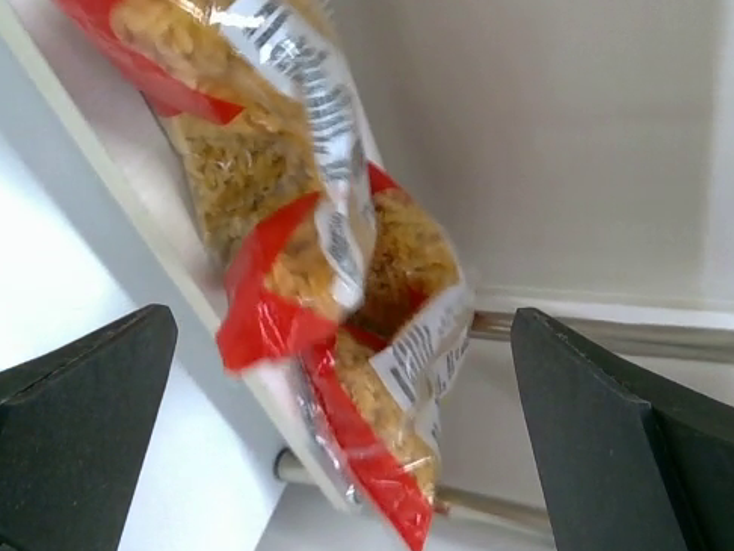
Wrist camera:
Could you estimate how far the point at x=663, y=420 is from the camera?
7.9 cm.
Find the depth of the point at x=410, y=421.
34.9 cm.
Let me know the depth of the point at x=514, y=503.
39.0 cm.
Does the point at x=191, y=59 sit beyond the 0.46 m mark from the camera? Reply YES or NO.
NO.
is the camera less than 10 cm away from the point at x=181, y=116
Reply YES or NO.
NO.
